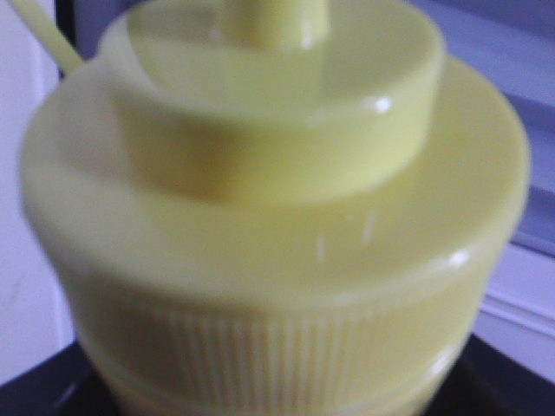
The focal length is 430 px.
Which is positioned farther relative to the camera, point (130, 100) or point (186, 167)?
point (130, 100)

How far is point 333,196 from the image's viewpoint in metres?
0.10

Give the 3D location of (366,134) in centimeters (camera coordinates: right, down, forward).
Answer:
(2.5, -1.7, 11.7)

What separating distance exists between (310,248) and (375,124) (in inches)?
2.45

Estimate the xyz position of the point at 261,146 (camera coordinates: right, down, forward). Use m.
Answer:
(-0.003, -0.012, 0.098)

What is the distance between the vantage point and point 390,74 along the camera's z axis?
0.16m

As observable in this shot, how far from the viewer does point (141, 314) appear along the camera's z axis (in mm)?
65

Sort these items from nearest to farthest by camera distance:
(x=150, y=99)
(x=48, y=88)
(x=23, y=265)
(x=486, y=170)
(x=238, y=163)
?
(x=238, y=163), (x=150, y=99), (x=486, y=170), (x=48, y=88), (x=23, y=265)

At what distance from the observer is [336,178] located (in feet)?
0.33

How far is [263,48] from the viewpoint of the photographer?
0.14 metres

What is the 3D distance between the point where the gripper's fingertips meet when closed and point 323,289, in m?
0.05

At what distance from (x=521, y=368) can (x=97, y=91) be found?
0.469 feet

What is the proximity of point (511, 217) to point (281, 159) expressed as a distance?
0.20 m

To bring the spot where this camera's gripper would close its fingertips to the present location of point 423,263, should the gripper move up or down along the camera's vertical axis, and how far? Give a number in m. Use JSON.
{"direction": "up", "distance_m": 0.019}

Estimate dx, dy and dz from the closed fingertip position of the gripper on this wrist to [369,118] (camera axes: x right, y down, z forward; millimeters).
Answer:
(24, -55, 7)

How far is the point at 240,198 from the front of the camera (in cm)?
9.3

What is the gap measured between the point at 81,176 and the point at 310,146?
0.06 metres

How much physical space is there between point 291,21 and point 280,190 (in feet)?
0.24

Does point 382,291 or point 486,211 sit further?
point 486,211

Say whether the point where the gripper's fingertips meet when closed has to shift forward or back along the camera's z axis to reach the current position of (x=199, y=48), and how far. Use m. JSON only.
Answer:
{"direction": "forward", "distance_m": 0.024}

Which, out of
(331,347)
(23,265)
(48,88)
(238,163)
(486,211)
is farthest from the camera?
(23,265)

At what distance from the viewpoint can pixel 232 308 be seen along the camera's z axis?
0.200ft

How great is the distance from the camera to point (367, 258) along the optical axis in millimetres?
78

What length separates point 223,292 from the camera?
2.45 inches

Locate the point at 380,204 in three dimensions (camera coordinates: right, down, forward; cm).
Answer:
(2.4, 0.2, 9.6)

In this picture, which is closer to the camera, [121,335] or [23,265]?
[121,335]

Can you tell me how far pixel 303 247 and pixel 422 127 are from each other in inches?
3.77
